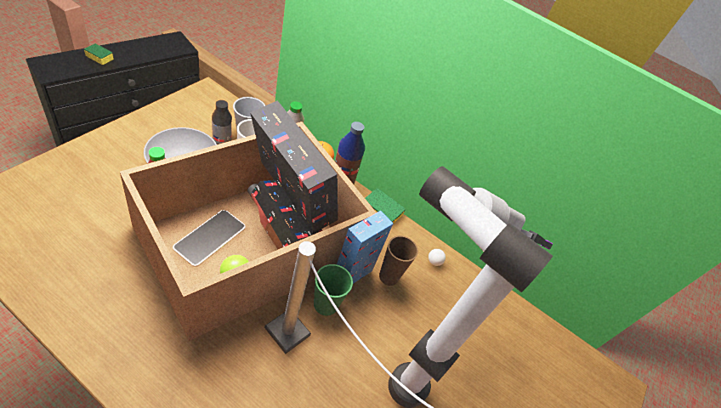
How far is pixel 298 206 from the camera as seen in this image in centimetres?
97.8

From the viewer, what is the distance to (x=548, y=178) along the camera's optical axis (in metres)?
1.285

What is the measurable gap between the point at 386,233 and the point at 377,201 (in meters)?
0.238

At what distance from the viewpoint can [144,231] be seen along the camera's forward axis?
881 mm

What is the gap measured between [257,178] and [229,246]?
0.616 feet

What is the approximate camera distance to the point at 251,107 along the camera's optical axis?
49.05 inches

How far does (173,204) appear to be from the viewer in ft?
3.368

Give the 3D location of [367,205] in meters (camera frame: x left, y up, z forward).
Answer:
(-0.015, -0.003, 0.975)

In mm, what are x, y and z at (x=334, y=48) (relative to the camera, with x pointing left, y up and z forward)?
(81, 486, 1482)

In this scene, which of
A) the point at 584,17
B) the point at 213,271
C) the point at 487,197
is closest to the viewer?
the point at 487,197

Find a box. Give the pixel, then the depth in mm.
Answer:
(364,245), 919 mm

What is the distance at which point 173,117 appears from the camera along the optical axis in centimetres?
125.4

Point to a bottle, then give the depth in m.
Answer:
[221,122], 1.155 m

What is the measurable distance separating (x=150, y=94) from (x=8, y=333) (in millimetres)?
1054

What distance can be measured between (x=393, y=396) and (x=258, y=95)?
1726 mm

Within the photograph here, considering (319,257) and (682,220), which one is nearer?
(319,257)

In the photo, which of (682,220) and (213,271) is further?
(682,220)

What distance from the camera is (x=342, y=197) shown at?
103.6 cm

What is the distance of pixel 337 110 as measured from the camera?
162.3cm

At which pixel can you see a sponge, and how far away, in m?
(385, 205), 1.186 m
